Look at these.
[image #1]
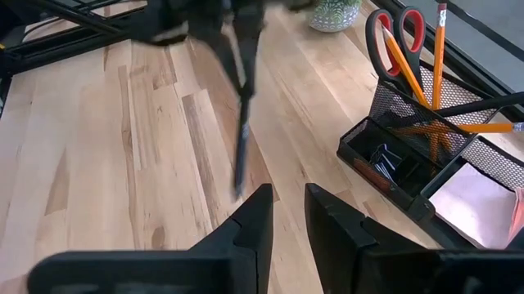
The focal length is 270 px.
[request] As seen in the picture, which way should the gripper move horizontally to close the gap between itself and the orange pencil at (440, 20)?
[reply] right
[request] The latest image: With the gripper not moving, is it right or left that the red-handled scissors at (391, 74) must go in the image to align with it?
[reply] left
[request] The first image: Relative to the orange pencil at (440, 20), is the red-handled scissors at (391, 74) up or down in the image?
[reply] down
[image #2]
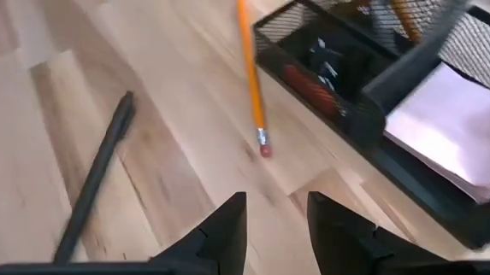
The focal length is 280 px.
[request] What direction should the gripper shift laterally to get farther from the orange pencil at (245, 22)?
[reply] right
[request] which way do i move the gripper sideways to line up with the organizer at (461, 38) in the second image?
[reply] right
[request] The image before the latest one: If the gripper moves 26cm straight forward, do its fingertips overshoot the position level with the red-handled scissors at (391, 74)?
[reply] yes
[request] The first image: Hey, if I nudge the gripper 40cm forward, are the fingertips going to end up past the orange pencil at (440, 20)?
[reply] yes
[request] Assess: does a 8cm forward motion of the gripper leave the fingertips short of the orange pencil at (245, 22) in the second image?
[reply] yes
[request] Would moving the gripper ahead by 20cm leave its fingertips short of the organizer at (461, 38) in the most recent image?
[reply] no
